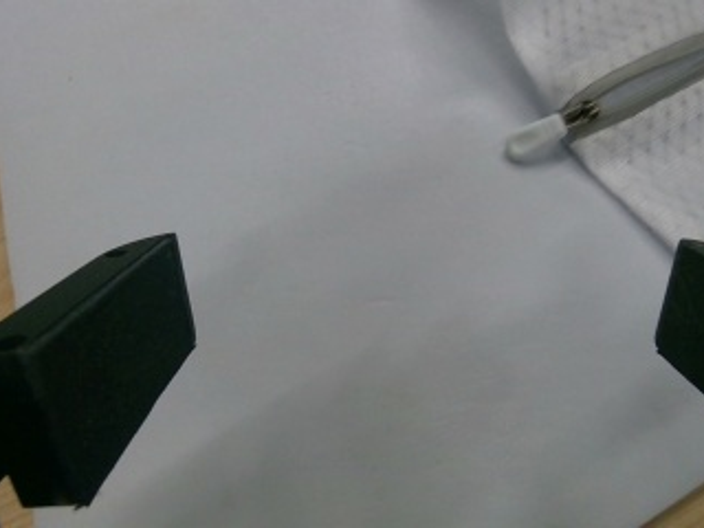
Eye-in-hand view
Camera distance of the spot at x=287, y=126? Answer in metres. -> 0.181 meters
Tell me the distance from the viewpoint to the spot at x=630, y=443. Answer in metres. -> 0.117 meters
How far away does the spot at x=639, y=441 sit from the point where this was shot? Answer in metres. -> 0.116 meters
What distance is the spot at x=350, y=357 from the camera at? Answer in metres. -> 0.138 meters
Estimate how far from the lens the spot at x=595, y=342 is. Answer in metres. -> 0.129 meters
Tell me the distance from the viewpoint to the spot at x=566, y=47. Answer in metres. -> 0.177 meters
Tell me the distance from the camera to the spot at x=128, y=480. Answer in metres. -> 0.133 meters
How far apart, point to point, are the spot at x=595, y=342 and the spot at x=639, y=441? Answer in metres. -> 0.027 meters
